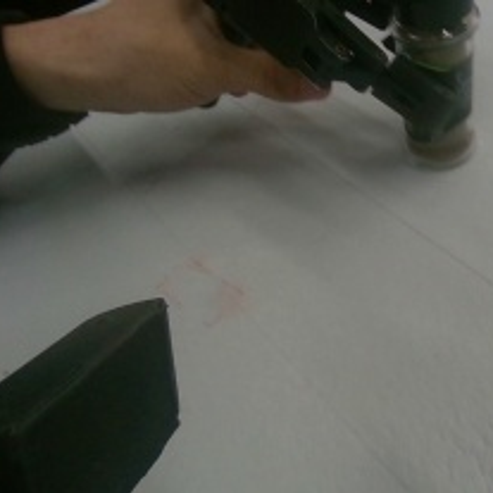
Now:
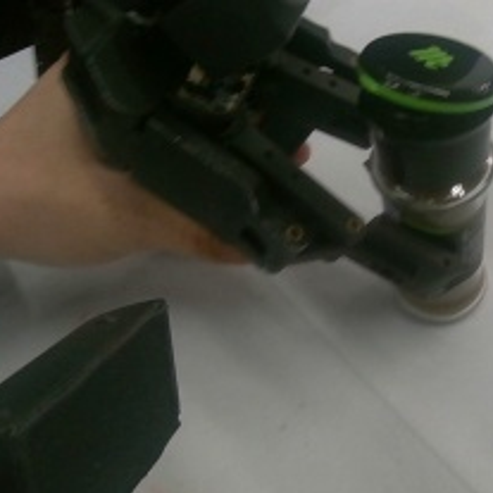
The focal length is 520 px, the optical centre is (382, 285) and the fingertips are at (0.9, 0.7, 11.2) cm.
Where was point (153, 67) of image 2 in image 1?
out of view
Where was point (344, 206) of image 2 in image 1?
[373, 43]
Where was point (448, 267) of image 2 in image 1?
[446, 99]
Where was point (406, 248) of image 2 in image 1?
[415, 79]
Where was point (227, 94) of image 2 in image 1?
out of view
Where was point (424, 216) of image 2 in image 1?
[429, 54]
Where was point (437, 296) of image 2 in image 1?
[437, 139]
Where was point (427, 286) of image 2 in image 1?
[431, 124]
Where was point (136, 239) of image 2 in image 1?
[219, 79]
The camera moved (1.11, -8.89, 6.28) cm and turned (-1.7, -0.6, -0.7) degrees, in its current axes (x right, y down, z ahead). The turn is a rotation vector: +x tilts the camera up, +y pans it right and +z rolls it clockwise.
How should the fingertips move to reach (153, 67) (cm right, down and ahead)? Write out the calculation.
Same point in image 1: out of view, so can't triangulate
Estimated depth ≈ 13.8 cm
Right of the camera = (x − centre x) × depth ÷ focal length = (153 − 382) × 13.8 ÷ 520 = -6.1 cm
Down from the camera = (y − centre y) × depth ÷ focal length = (67 − 285) × 13.8 ÷ 520 = -5.8 cm
From the fingertips = (right, down, depth) − fingertips = (-6.1, -5.8, 13.8) − (0.9, 0.7, 11.2) = (-7.0, -6.5, 2.6) cm
Would closing now pinch that exact spot? no
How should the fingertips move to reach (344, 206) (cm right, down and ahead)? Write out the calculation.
Same point in image 1: (373, 43)
Lens distortion: small
Without the rotation = (373, 43) rotated by (1.7, 0.6, 0.7) degrees = (381, 24)
Disparity in y = 24 − 206 = -182 px
Pixels from centre = 24 − 285 = -261 px
Depth = (focal length × move down − pixels from centre × move ahead) ÷ disparity = (520 × (-8.89) − (-261) × 6.28) ÷ (-182) = (-4622.8 − (-1639.08)) ÷ (-182) = -2983.72 ÷ (-182) = 16.4 cm
Right of the camera = (x − centre x) × depth ÷ focal length = (344 − 382) × 16.4 ÷ 520 = -1.2 cm
Down from the camera = (y − centre y) × depth ÷ focal length = (206 − 285) × 16.4 ÷ 520 = -2.5 cm
From the fingertips = (right, down, depth) − fingertips = (-1.2, -2.5, 16.4) − (0.9, 0.7, 11.2) = (-2.1, -3.2, 5.2) cm
Would closing now pinch that exact spot? no
